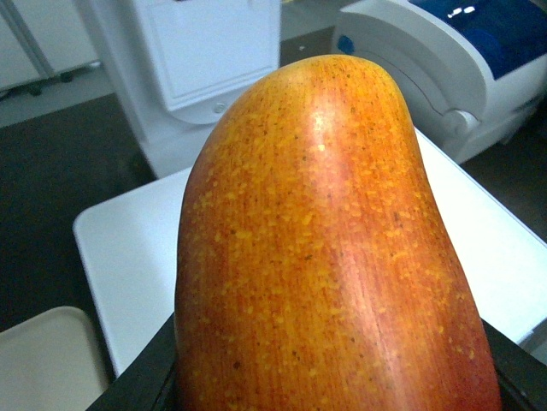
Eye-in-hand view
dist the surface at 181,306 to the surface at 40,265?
Best guess: 383 mm.

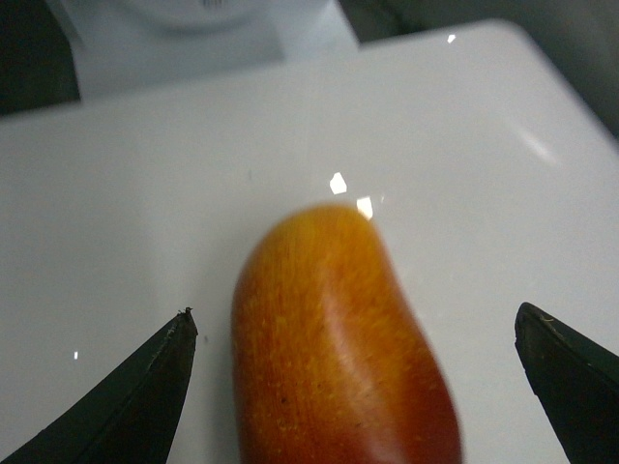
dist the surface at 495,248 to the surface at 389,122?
Best guess: 85 mm.

